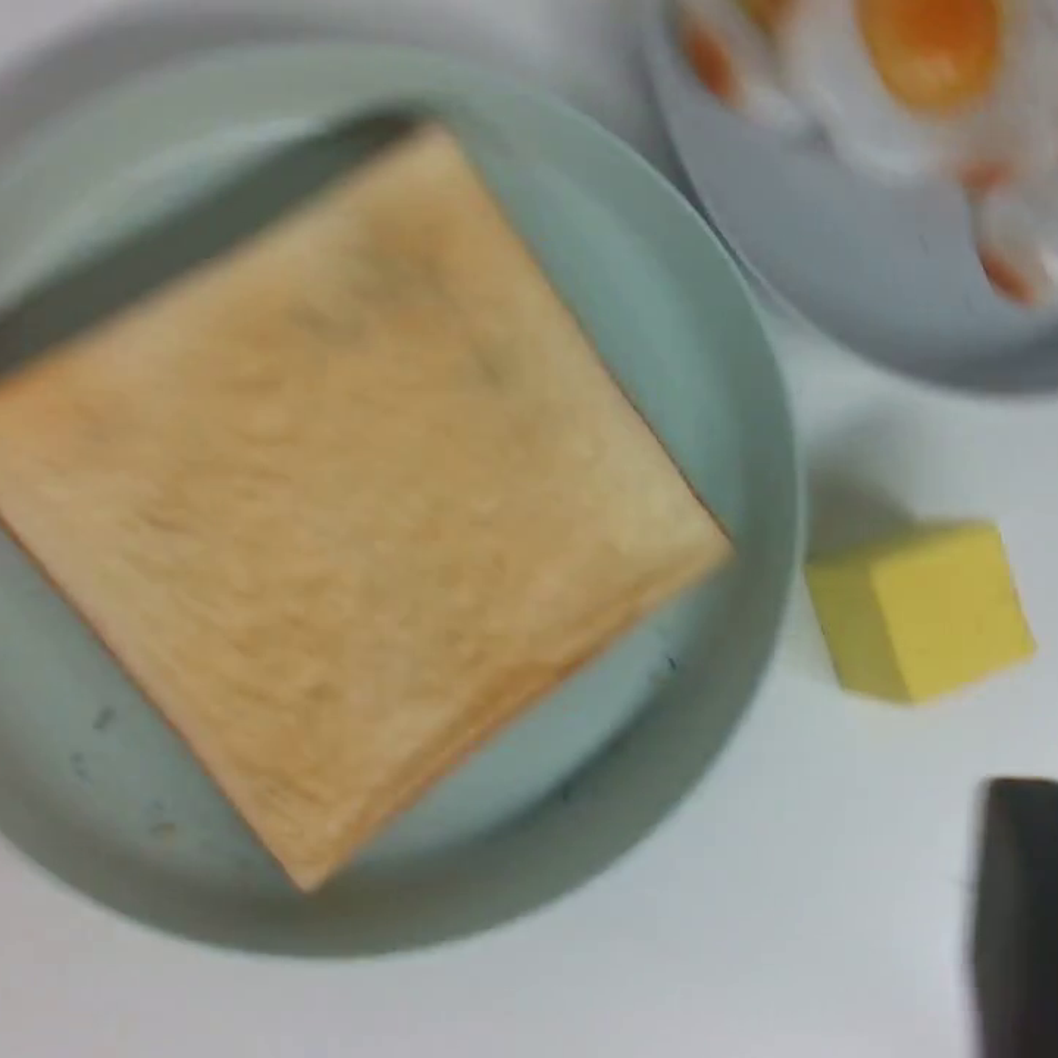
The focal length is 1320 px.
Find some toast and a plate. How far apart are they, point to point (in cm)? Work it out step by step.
Toast: pixel (331, 479), depth ≈ 26.8 cm
Plate: pixel (63, 754), depth ≈ 26.5 cm
Gap across the image ≈ 7.6 cm
Depth gap = 26.8 - 26.5 = 0.3 cm
Straight-line distance = sqrt(gap across the image^2 + depth gap^2) = sqrt(7.6^2 + 0.3^2) = 7.6 cm
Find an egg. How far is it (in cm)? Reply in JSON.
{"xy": [938, 83], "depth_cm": 31.7}
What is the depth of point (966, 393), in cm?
32.6
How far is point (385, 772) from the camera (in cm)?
27.2
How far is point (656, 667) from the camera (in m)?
0.311
